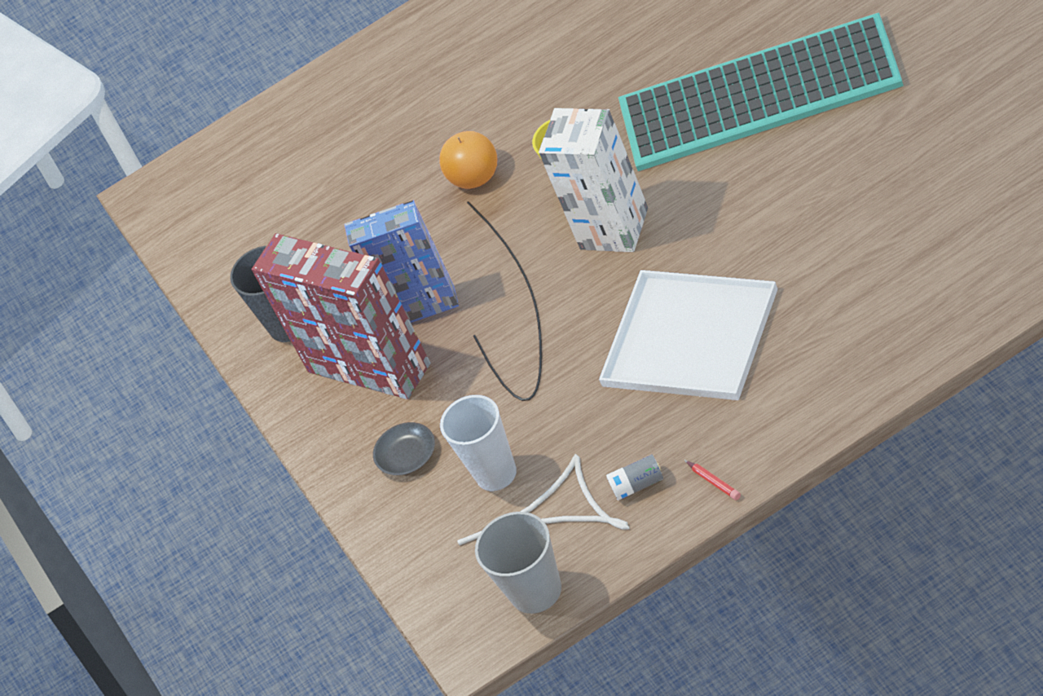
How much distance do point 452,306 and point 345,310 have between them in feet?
0.732

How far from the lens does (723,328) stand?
163.67 inches

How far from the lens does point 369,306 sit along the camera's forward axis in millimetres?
4110

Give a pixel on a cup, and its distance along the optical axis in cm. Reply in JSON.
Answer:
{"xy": [521, 561], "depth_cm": 399.8}

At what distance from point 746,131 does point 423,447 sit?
1.957ft

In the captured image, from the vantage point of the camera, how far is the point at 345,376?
426.7 centimetres

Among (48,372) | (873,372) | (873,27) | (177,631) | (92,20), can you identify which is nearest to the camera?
(873,372)

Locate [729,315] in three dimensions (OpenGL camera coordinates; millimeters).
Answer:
(257, 40, -4167)

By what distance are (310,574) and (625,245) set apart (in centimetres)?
100.9

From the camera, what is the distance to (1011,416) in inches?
191.31

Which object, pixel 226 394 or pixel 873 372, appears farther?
pixel 226 394

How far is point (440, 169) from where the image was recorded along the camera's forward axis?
14.657 feet

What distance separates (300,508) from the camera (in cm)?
513.2

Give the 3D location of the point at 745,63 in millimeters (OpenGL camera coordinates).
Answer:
(292, 372, -4405)

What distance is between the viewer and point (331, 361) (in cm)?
425.3

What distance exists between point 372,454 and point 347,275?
235mm

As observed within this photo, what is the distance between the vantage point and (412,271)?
4244 mm

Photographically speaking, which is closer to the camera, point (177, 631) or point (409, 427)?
point (409, 427)
